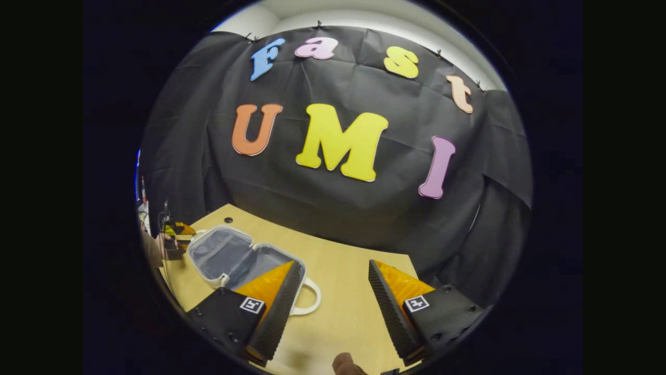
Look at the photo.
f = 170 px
- pixel 424,159 depth estimate: 24.2 inches
- measured depth of the wooden table at 337,280: 20.6 inches
- pixel 332,268 distance from viewpoint: 23.4 inches
- distance from camera to pixel 233,90: 27.0 inches
- the wooden table at 337,280 to pixel 337,271 straight line: 2.2 inches
